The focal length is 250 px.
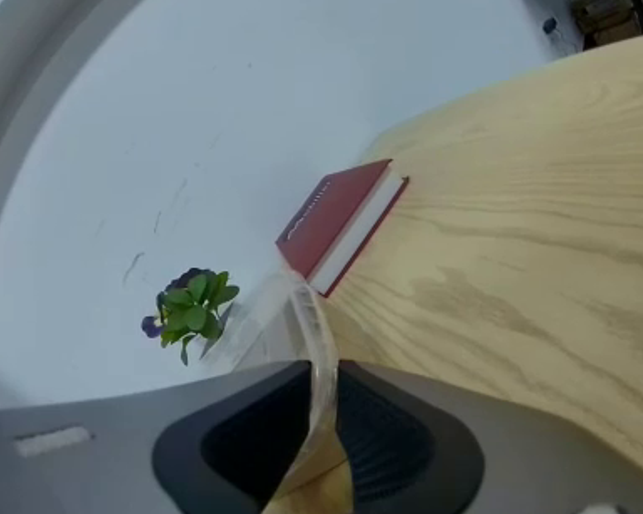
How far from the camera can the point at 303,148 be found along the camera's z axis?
46.8 cm

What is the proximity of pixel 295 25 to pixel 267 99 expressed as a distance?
7.34 inches

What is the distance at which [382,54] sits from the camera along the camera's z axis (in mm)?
464

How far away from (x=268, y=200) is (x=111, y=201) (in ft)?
1.01

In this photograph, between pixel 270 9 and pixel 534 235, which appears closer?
pixel 534 235

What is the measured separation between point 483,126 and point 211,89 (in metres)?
0.46

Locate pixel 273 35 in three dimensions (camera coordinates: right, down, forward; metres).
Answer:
(-0.100, -0.446, 0.401)

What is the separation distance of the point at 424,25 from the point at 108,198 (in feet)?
2.73

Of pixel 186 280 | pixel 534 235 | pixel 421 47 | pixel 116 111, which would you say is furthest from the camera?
pixel 421 47

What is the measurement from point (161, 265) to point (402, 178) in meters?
0.45

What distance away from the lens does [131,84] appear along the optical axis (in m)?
0.35

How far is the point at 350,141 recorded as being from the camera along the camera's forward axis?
48.9 centimetres

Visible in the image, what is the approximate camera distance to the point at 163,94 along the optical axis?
1.231 ft

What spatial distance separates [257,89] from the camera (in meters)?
0.42

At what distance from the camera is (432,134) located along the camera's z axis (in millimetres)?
298

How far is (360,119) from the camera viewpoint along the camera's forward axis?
0.48 metres

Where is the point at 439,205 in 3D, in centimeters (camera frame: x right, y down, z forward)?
(10.7, -4.6, 21.2)

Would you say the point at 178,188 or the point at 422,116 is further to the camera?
the point at 178,188

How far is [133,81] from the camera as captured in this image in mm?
351

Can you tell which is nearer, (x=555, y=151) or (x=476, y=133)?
(x=555, y=151)

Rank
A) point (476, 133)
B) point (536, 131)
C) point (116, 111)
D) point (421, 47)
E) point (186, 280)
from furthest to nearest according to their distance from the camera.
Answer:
point (421, 47)
point (116, 111)
point (186, 280)
point (476, 133)
point (536, 131)

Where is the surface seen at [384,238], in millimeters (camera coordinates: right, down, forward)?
(65, -19, 255)

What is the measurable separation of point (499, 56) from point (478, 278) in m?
0.73
